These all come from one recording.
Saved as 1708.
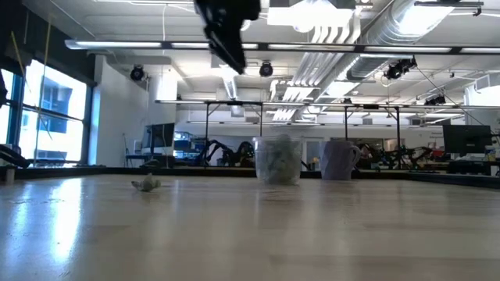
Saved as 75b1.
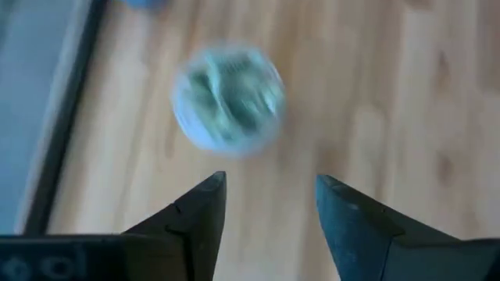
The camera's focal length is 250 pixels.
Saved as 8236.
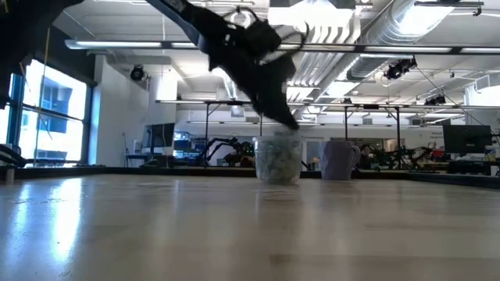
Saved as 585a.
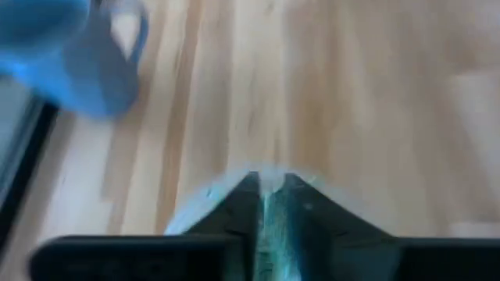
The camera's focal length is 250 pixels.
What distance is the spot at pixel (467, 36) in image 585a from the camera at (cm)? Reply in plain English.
The distance between the lens and the spot at pixel (467, 36) in image 585a is 29.0 centimetres.

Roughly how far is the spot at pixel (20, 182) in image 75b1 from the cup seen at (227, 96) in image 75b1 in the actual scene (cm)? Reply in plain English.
The distance of the spot at pixel (20, 182) in image 75b1 from the cup seen at (227, 96) in image 75b1 is about 30.8 centimetres.

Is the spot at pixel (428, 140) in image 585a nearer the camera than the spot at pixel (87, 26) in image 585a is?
no

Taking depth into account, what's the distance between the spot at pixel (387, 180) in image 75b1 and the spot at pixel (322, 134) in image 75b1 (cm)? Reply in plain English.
From the spot at pixel (387, 180) in image 75b1 to the spot at pixel (322, 134) in image 75b1 it is 9.0 centimetres.

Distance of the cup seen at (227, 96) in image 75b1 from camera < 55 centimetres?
yes

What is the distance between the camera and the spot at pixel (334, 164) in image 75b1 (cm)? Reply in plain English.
Looking through the camera, the spot at pixel (334, 164) in image 75b1 is about 30.0 centimetres away.

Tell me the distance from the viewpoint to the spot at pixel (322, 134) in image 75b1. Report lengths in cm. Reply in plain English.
Along the camera's viewing axis, the spot at pixel (322, 134) in image 75b1 is 30.7 centimetres out.

